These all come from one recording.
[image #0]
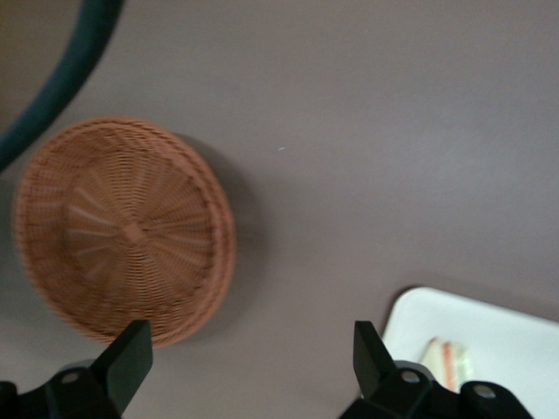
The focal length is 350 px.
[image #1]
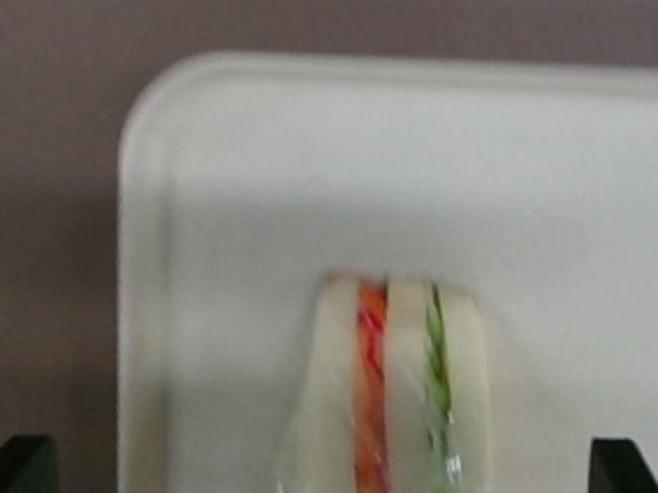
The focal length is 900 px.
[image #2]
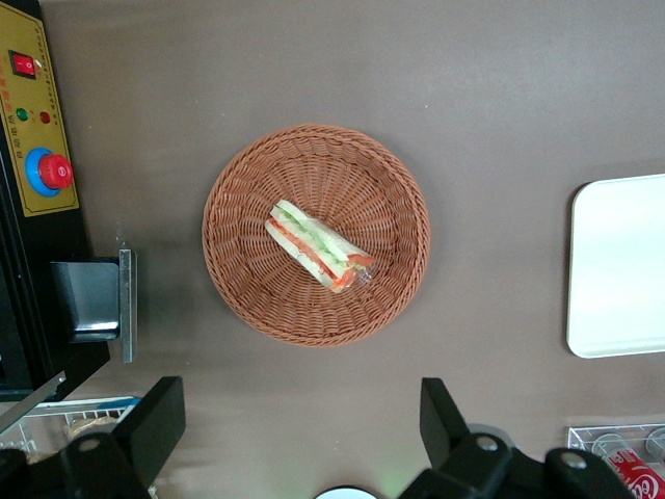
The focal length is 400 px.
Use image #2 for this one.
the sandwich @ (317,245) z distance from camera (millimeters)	479
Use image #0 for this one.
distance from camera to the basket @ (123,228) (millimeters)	464
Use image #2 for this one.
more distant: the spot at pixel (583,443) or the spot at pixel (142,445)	spot at pixel (583,443)
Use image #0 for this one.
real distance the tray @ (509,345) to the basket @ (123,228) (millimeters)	521
